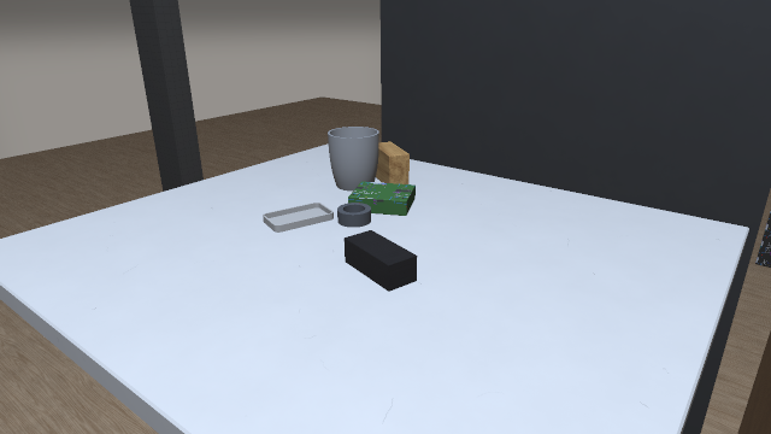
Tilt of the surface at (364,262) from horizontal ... 90°
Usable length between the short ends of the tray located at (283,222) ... 8.7 cm
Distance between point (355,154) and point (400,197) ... 11.8 cm
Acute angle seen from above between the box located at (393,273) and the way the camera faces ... 36°
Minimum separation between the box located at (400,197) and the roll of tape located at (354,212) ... 0.9 cm
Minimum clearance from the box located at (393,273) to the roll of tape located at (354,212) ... 8.7 cm
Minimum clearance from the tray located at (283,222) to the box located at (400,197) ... 3.0 cm
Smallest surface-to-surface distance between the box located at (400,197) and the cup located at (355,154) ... 1.6 cm
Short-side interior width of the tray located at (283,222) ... 4.9 cm
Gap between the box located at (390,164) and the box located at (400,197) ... 3.4 cm
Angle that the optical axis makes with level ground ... 22°
